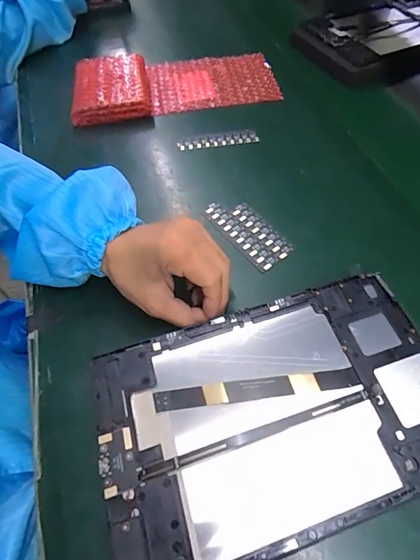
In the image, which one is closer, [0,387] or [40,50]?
[0,387]

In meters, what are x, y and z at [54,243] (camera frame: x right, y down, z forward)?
(-0.121, -0.030, 0.299)

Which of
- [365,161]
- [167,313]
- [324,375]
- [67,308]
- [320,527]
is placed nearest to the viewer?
[320,527]

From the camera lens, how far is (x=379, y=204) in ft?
1.322

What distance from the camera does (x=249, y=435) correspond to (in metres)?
0.244

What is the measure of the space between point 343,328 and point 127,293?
16.9 cm

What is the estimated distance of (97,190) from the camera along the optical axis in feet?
0.995

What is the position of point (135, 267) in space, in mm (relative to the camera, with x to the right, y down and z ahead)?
(-55, -10, 283)

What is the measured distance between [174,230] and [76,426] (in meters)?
0.159

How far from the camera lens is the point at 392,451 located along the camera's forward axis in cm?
23.7

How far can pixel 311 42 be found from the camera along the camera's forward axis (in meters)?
0.550

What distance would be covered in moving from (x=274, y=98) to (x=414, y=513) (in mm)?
464

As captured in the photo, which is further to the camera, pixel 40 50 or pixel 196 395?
pixel 40 50

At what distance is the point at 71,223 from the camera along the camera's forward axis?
0.297 m

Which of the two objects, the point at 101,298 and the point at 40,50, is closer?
the point at 101,298

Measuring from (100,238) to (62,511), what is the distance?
189 mm

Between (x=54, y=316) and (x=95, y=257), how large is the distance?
8.1cm

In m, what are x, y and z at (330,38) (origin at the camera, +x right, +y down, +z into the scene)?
(0.183, -0.368, 0.532)

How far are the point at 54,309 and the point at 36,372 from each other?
2.26 inches

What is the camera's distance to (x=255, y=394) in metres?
0.263

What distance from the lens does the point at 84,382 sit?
310mm

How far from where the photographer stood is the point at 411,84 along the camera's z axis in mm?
550

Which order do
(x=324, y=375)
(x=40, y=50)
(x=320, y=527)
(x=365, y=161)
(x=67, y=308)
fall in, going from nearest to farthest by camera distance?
(x=320, y=527) → (x=324, y=375) → (x=67, y=308) → (x=365, y=161) → (x=40, y=50)
